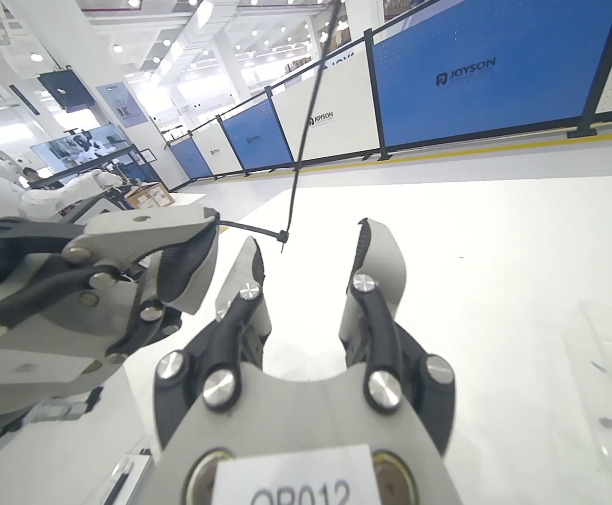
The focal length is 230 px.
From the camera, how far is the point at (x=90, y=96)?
3.62 meters
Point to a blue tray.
I can't tell, because I don't see any blue tray.
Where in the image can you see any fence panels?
(x=477, y=81)
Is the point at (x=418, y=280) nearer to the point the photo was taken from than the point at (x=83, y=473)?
Yes
